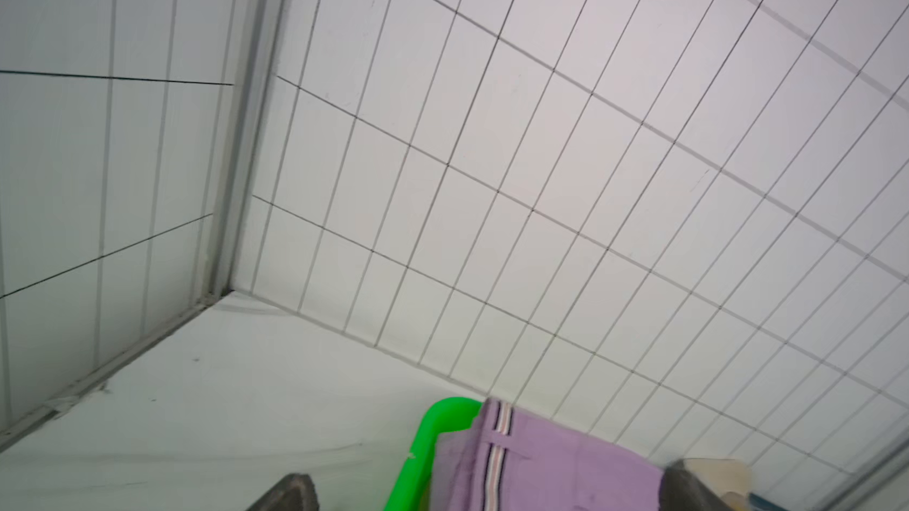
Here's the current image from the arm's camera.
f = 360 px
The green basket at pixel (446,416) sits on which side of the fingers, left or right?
Left.
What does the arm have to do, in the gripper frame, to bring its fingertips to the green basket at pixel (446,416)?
2.1 cm left, 24.1 cm down, 24.7 cm forward.
